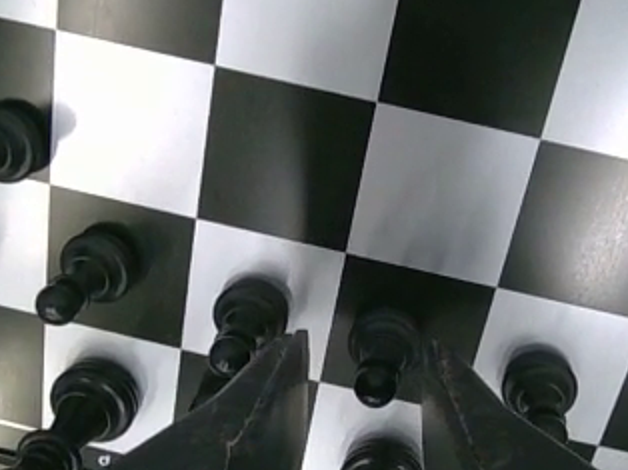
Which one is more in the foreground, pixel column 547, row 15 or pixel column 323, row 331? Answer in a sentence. Pixel column 547, row 15 and pixel column 323, row 331 differ in depth, and the closer of them is pixel column 547, row 15.
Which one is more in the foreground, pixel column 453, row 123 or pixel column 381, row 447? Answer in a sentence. Pixel column 453, row 123 and pixel column 381, row 447 differ in depth, and the closer of them is pixel column 453, row 123.
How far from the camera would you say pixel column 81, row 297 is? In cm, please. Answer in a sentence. In camera coordinates, pixel column 81, row 297 has a depth of 15cm.
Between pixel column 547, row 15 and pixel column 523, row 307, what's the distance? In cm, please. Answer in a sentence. A straight line from pixel column 547, row 15 to pixel column 523, row 307 would be 6cm long.
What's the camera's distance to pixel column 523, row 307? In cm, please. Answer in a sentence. From the viewpoint of this photo, pixel column 523, row 307 is 16cm away.
